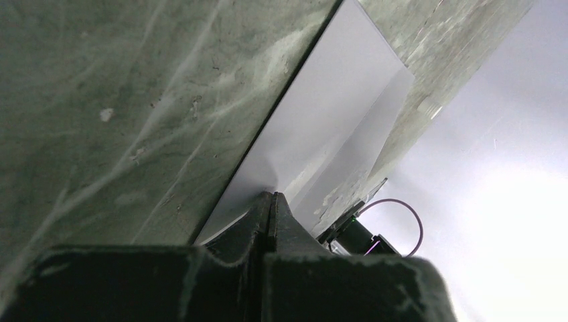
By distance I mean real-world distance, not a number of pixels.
<question>Work out how far pixel (510, 21) is from pixel (406, 229).</question>
<answer>about 55.9 centimeters</answer>
<question>From this vantage point, how far off is pixel (406, 229)?</question>
<answer>about 83.2 centimeters</answer>
<question>How far does pixel (477, 136) lie from the point of view of this shot?</question>
<answer>about 69.9 centimeters</answer>
<question>What is the direct line distance between pixel (171, 128) and pixel (477, 136)?</question>
<answer>about 80.5 centimeters</answer>
<question>Pixel (317, 13) — depth?</question>
<answer>about 8.1 centimeters</answer>
<question>dist pixel (371, 227) to pixel (317, 13)?</question>
<answer>about 88.2 centimeters</answer>
